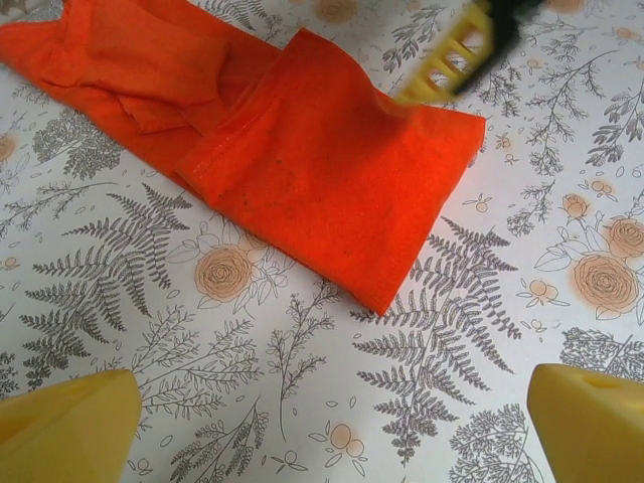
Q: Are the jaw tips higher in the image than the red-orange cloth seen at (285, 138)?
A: No.
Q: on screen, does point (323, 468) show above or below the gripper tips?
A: Below.
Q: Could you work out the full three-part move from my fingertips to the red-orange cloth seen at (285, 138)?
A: Left: 3.3 centimetres; up: 1.4 centimetres; forward: 22.9 centimetres.
